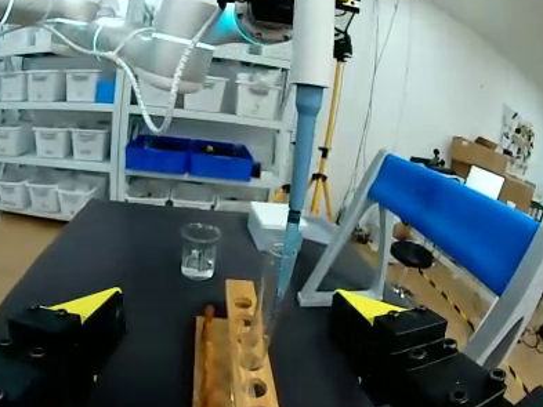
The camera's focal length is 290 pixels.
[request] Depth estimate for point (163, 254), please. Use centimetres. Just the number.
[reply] 53.6
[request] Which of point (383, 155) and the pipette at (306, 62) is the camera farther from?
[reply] point (383, 155)
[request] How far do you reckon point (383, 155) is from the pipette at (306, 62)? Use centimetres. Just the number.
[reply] 28.7
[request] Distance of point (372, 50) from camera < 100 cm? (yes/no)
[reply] No.
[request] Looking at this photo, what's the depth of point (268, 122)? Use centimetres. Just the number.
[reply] 189.1
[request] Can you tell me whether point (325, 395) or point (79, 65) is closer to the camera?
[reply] point (325, 395)
